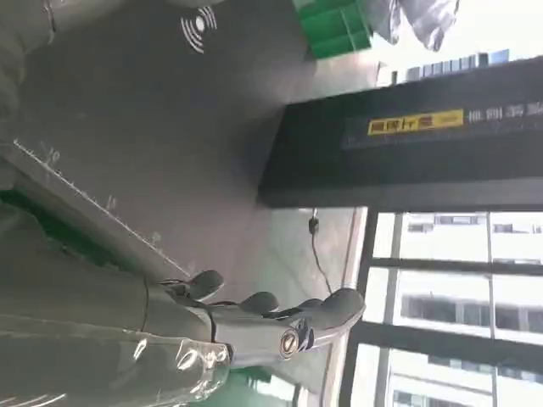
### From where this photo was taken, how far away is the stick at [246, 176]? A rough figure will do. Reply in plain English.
This image doesn't seem to have a stick in it.

### Estimate depth: the spot at pixel [45, 127]. A rough figure will do. Reply in plain English.
About 20 cm from the camera.

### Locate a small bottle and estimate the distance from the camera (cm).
I can't see the small bottle here.

